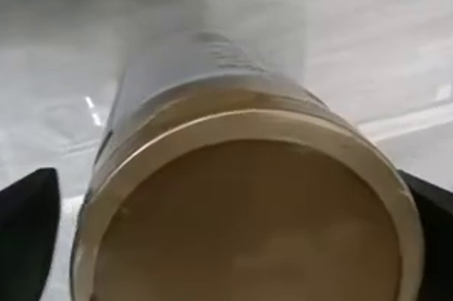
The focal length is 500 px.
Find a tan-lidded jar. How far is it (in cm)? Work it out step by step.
Location: (246, 264)
Endpoints: (82, 210), (415, 210)
Size in the image = 415 - 82 = 333 px
Real size ≈ 5.3 cm
Distance from the camera = focal length × real size / size in the image = 500 × 5.3 / 333 = 8.0 cm
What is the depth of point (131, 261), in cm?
7.9
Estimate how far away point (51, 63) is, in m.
0.185
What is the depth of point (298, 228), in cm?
7.9
